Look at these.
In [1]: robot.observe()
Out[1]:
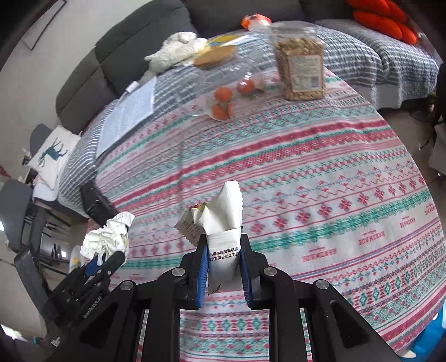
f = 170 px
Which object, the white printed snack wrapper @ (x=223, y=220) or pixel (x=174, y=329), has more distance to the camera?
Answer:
Between the white printed snack wrapper @ (x=223, y=220) and pixel (x=174, y=329), the object deeper in the scene is the white printed snack wrapper @ (x=223, y=220).
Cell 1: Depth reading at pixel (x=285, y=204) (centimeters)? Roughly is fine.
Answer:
The range from the camera to pixel (x=285, y=204) is 20 cm.
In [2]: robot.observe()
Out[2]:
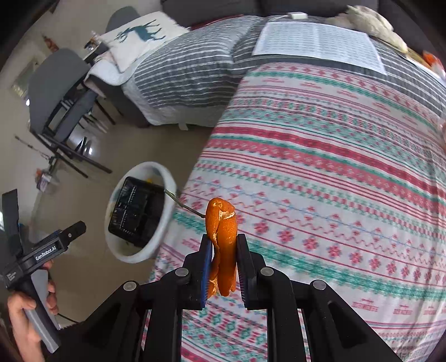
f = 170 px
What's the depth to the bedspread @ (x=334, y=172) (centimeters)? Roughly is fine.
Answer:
The bedspread @ (x=334, y=172) has a depth from the camera of 17 cm.
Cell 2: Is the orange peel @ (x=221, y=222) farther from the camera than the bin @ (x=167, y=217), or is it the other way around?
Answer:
Of the orange peel @ (x=221, y=222) and the bin @ (x=167, y=217), the one with the larger depth is the bin.
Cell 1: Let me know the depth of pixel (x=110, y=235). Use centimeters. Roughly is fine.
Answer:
In camera coordinates, pixel (x=110, y=235) has a depth of 20 cm.
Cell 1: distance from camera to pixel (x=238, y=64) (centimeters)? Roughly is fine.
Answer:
From the look of it, pixel (x=238, y=64) is 22 cm from the camera.
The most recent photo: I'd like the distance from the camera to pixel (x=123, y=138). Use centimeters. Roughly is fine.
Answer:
In camera coordinates, pixel (x=123, y=138) has a depth of 97 cm.
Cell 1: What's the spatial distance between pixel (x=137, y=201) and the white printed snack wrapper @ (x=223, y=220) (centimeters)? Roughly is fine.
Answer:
From pixel (x=137, y=201) to the white printed snack wrapper @ (x=223, y=220) it is 28 cm.
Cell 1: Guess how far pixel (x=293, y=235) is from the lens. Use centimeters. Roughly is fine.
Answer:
The range from the camera to pixel (x=293, y=235) is 18 cm.
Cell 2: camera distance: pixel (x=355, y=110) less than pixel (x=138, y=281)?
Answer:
Yep
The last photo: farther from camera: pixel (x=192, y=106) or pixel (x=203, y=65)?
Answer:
Checking pixel (x=192, y=106) against pixel (x=203, y=65), the farther from the camera turns out to be pixel (x=192, y=106).
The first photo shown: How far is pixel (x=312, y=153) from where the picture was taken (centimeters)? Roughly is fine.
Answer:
Pixel (x=312, y=153) lies at roughly 21 cm from the camera.
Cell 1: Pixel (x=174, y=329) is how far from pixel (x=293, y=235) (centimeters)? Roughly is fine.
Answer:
The distance of pixel (x=293, y=235) from pixel (x=174, y=329) is about 17 cm.
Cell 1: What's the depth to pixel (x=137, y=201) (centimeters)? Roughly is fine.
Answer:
In camera coordinates, pixel (x=137, y=201) has a depth of 32 cm.
